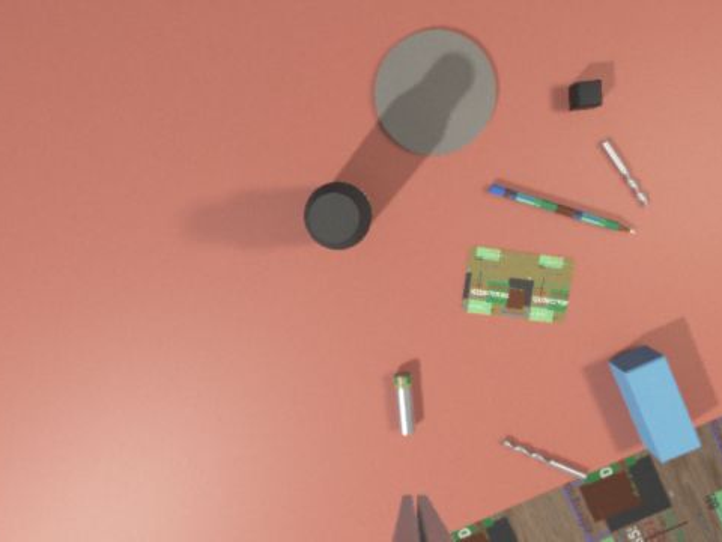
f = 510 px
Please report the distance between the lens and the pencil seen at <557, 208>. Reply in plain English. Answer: Around 15.8 in.
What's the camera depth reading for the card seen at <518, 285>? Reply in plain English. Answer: I'd estimate 16.4 in.
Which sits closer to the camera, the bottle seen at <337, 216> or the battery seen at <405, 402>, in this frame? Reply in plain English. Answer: Looks like the bottle.
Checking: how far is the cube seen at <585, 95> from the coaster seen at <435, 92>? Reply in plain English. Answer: I'd say 4.4 in.
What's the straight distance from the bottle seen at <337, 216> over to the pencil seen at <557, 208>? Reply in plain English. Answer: The distance is about 7.6 in.
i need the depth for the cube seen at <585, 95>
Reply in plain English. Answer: The depth is 14.9 in.
